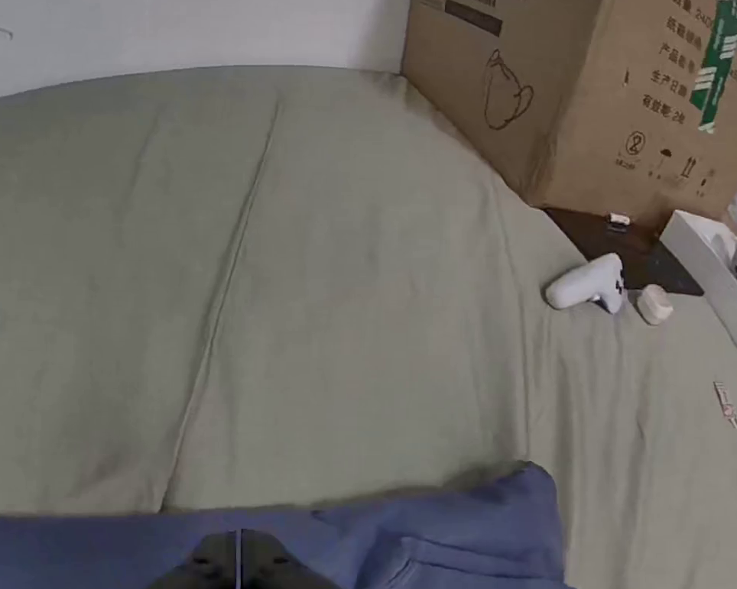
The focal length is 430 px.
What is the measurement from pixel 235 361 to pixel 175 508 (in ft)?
0.404

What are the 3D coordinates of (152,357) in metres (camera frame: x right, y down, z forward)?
(-0.164, 0.047, 0.301)

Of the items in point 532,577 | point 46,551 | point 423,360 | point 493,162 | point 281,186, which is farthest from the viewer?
point 493,162

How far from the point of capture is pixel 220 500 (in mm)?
238

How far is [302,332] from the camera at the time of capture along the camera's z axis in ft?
1.158

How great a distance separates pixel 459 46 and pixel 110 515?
89.5cm

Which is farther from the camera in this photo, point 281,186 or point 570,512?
point 281,186

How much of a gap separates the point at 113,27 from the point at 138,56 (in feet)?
0.309

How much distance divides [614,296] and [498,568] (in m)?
0.363

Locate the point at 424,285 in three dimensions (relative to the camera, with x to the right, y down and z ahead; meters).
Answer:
(0.055, -0.010, 0.430)

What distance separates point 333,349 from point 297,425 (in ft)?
0.249

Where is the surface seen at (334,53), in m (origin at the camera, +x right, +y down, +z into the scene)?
(-0.046, -0.584, 0.966)

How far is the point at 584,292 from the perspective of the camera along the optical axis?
0.469 m

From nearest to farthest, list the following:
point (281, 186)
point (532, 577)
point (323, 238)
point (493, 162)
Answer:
point (532, 577) < point (323, 238) < point (281, 186) < point (493, 162)

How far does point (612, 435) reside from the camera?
13.97 inches

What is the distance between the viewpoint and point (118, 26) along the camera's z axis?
0.752 meters

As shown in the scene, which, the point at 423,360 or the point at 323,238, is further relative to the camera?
the point at 323,238

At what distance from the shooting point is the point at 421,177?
59.9cm

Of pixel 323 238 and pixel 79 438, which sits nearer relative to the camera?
pixel 79 438

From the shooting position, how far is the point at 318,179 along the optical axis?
0.538 meters

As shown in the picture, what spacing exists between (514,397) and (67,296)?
0.405 m

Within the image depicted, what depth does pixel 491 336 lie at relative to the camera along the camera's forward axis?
1.318 feet

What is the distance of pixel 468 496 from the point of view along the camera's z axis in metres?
0.265
